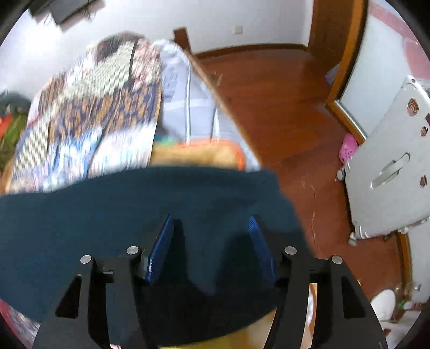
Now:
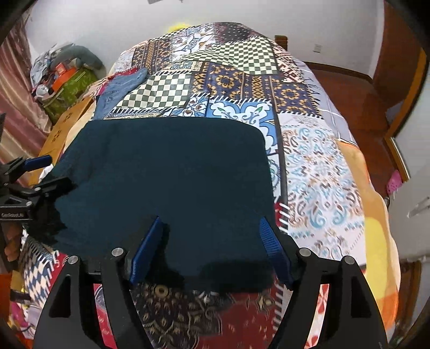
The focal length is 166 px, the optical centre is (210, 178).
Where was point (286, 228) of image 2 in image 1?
hidden
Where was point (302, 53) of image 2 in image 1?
[221, 39]
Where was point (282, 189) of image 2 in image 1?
hidden
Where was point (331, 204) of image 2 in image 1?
hidden
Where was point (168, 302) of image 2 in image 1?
on the gripper
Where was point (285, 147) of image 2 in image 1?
hidden
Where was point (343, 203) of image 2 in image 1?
hidden
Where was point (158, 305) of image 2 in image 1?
on the gripper
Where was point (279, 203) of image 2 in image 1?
hidden
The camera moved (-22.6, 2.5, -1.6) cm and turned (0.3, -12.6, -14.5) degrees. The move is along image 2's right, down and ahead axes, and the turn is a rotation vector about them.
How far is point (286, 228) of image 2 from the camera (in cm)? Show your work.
In image 1: hidden, so can't triangulate
Depth ≈ 17.7 cm
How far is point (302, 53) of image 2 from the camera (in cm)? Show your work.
In image 1: (221, 39)
Lens distortion: too large to triangulate
Depth ≈ 108.6 cm
